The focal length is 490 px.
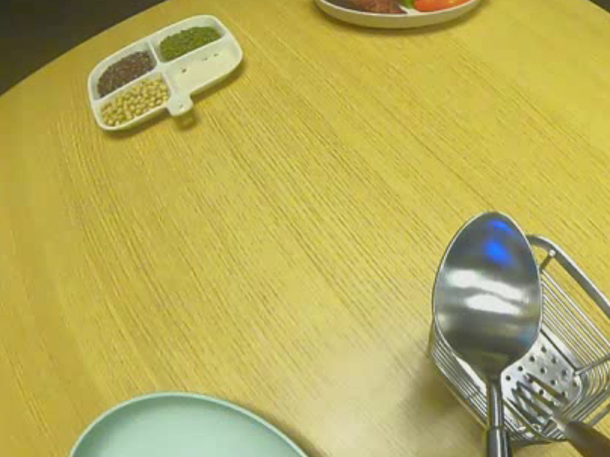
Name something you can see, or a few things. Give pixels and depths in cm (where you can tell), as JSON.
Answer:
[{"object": "spoon", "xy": [486, 309], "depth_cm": 13.4}, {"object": "white divided dish", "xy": [162, 71], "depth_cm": 49.0}, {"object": "wire cutlery holder", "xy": [586, 329]}, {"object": "fork", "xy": [586, 435]}, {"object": "yellow wooden table", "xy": [314, 186], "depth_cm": 39.0}]

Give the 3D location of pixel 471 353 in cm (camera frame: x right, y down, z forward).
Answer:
(4.9, 4.3, 13.5)

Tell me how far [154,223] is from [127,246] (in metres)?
0.031

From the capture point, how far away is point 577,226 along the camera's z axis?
332 mm

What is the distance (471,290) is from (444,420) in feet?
0.578

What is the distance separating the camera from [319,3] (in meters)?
0.514

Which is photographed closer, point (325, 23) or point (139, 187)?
point (139, 187)

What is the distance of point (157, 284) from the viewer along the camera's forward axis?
1.183 ft

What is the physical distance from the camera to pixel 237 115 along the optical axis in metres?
0.453

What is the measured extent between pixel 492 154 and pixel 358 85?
15.8 centimetres

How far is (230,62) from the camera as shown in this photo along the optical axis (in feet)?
1.600

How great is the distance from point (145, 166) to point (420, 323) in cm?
29.6

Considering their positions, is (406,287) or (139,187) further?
(139,187)

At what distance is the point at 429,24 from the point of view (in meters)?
0.495

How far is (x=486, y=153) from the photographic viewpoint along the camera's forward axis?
1.269 feet

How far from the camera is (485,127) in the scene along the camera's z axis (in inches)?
15.97

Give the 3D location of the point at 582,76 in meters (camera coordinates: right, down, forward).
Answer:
(0.275, -0.202, 0.441)

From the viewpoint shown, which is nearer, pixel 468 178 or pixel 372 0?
pixel 468 178
